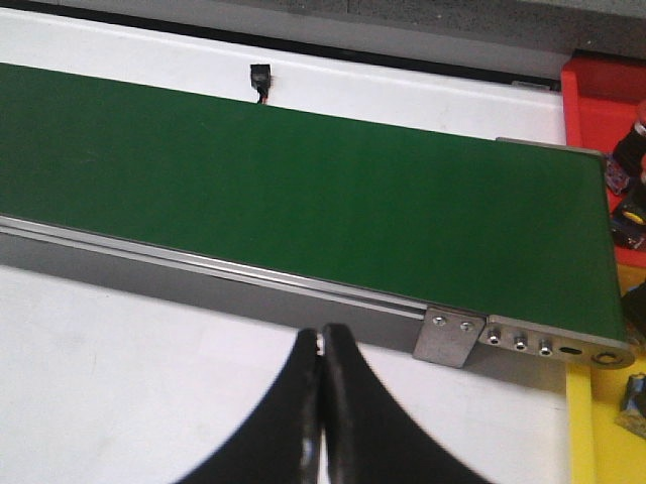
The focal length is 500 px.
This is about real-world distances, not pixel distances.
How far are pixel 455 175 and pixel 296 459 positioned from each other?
31.1 centimetres

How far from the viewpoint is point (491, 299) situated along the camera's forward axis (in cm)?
29.0

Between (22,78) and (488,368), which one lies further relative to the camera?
(22,78)

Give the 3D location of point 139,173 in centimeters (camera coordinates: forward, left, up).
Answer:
(35.2, 12.7, 4.0)

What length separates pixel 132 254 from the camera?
0.323 metres

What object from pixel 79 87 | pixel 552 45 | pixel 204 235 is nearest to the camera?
pixel 204 235

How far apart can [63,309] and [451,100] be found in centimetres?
40.0

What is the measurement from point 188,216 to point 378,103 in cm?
26.0

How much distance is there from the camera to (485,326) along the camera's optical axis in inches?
11.28

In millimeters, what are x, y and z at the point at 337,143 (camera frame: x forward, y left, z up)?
(371, -13, 65)

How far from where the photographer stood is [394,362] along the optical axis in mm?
340

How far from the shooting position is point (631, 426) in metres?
0.302

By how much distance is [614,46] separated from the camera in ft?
1.494

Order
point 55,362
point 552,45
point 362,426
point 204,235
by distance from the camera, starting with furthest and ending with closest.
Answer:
point 552,45 → point 55,362 → point 204,235 → point 362,426

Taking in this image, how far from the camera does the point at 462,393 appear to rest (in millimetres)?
326

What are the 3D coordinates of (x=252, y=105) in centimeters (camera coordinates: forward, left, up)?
(39.7, 5.3, 10.0)

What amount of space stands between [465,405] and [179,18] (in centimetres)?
51.3

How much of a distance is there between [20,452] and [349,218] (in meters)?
0.250

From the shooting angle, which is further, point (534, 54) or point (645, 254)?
point (534, 54)

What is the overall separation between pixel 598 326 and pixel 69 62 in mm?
564

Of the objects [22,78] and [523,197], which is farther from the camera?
[22,78]

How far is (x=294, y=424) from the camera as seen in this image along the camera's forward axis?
0.074 metres

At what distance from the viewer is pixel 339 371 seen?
9.0 cm
